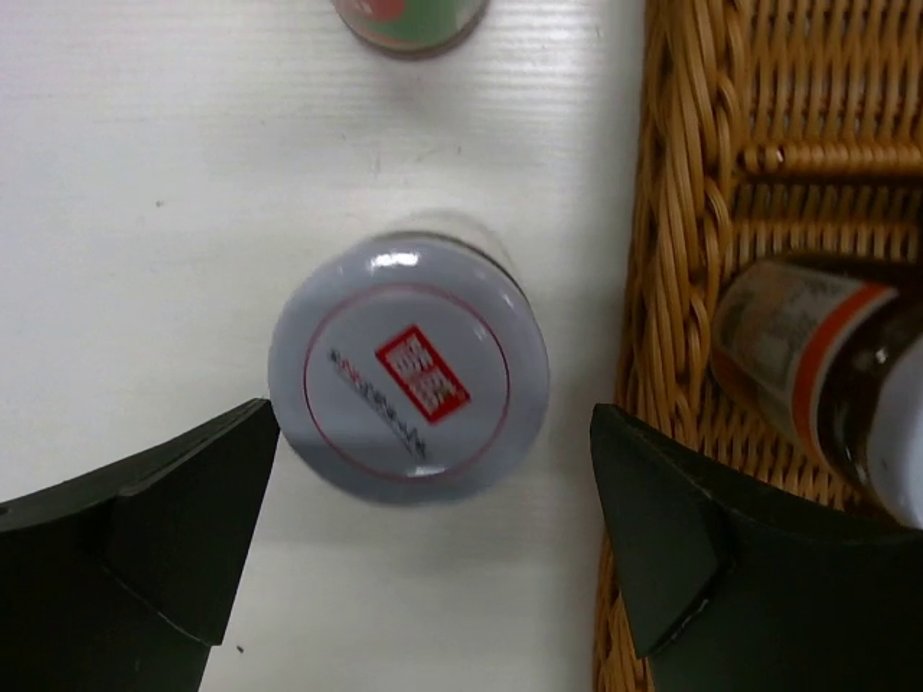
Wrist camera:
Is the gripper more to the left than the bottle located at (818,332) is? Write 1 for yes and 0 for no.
1

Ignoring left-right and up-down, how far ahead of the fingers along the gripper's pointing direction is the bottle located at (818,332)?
Around 14 mm to go.

